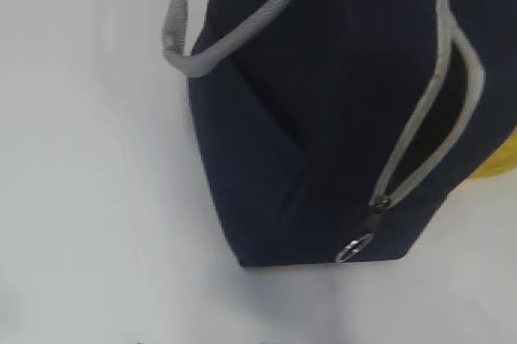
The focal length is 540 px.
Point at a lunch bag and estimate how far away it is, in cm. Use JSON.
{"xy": [346, 115], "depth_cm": 29.9}
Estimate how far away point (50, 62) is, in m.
0.499
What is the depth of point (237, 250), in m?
0.409
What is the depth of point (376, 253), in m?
0.418
